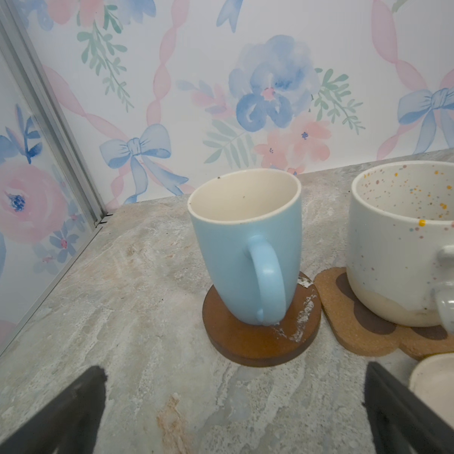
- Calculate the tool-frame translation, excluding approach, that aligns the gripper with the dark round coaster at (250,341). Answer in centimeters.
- Right: 1.8 cm / down: 7.9 cm
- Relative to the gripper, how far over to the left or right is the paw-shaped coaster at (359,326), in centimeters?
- Right: 10.6 cm
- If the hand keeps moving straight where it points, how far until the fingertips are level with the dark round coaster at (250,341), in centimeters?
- 8.6 cm
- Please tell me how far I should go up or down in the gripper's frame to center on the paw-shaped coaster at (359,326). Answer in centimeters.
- Down: 6.8 cm
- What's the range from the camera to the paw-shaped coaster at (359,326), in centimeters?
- 20.5 cm
